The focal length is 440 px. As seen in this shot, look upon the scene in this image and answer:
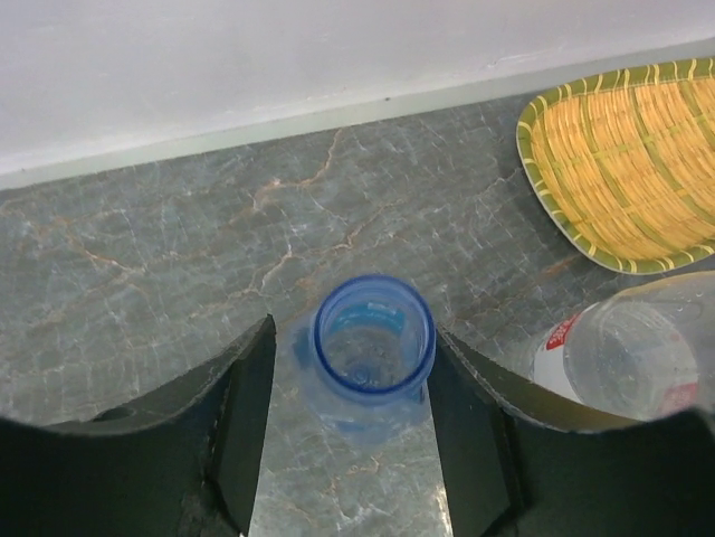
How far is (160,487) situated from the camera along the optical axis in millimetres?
61

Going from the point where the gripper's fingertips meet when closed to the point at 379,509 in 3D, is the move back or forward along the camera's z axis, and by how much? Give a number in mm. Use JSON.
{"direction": "forward", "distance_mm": 136}

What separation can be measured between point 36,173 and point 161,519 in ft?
1.333

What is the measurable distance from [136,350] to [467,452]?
0.956 feet

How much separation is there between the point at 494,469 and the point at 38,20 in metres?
0.356

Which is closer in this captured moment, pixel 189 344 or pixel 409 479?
pixel 409 479

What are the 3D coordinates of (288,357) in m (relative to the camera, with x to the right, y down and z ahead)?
(-0.048, 0.064, 0.318)

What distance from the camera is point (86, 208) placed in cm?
35.8

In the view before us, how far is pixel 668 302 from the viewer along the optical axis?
156mm

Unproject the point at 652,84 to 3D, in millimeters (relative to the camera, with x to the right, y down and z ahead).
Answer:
(251, -156, 364)

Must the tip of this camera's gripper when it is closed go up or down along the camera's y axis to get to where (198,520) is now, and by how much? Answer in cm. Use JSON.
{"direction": "down", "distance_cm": 2.3}

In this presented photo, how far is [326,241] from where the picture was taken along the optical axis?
0.348m

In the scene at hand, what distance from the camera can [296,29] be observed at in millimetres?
323

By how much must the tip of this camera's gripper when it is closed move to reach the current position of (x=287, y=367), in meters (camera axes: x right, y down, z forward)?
(-0.047, 0.050, 0.166)

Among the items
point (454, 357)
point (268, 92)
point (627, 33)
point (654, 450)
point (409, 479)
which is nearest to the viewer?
point (654, 450)

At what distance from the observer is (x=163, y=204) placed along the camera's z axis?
0.359 meters

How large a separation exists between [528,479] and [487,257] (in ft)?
0.966

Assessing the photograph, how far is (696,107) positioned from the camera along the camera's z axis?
36.3 centimetres

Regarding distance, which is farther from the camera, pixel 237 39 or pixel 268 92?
pixel 268 92

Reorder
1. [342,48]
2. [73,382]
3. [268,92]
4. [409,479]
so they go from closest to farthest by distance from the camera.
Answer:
[409,479], [73,382], [342,48], [268,92]

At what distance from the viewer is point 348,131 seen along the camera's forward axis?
1.253 feet

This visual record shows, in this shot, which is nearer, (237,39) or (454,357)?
(454,357)

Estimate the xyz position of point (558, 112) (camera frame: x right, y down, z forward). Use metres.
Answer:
(0.167, -0.129, 0.357)

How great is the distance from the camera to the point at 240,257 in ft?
1.125

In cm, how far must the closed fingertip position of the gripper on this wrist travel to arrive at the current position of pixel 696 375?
12.3

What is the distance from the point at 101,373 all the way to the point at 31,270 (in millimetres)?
106

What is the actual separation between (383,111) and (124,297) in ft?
0.873
